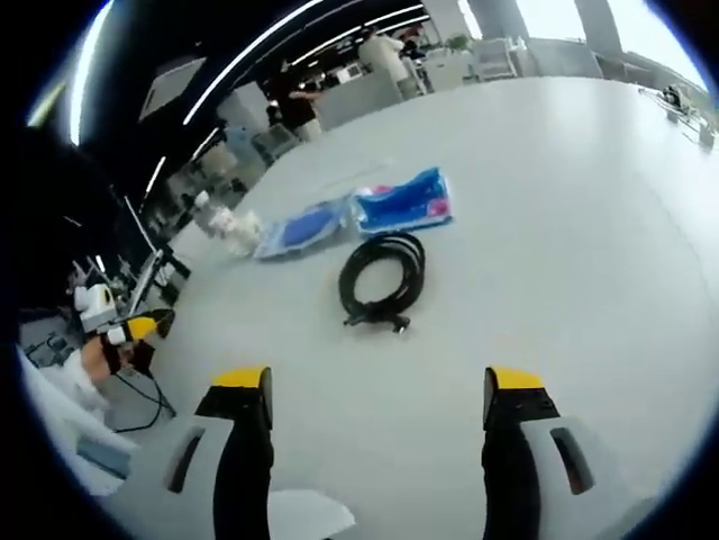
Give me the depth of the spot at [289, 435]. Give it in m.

0.183 m

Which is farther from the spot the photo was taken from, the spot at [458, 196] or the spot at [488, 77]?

The spot at [488, 77]

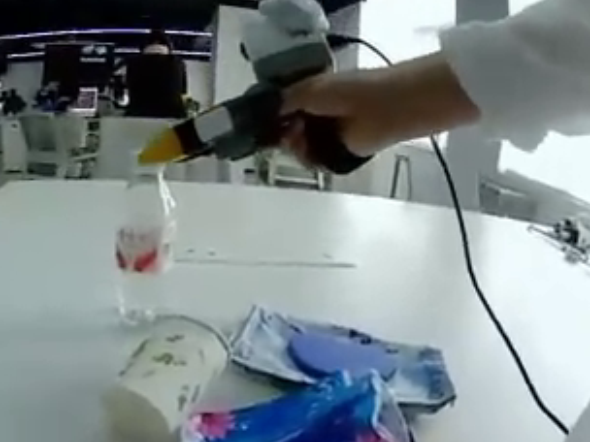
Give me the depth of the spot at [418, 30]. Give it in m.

3.597 m

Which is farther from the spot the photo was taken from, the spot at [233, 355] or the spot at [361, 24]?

The spot at [361, 24]

